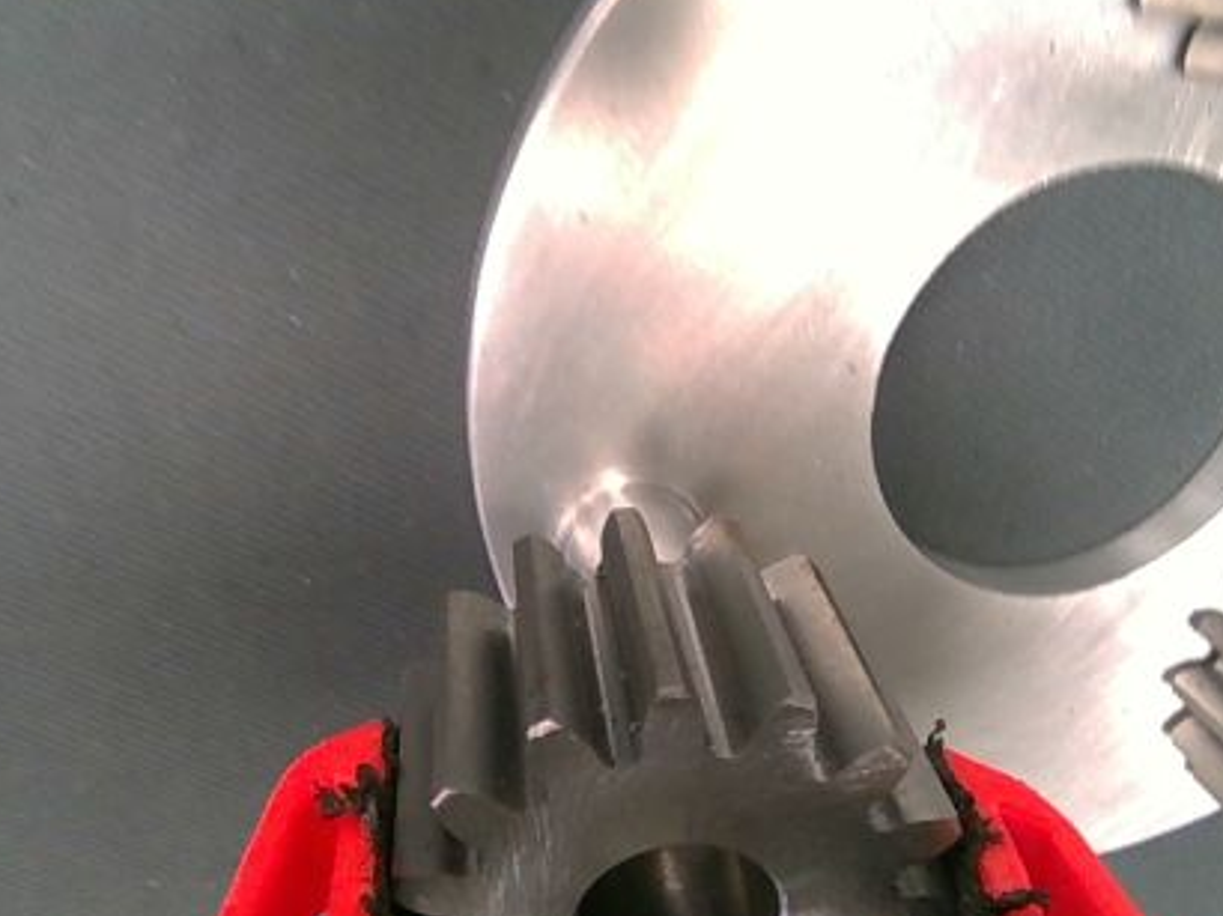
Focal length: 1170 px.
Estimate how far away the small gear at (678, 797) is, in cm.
8.1
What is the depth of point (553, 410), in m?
0.12
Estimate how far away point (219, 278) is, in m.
0.12
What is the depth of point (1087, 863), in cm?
7.9
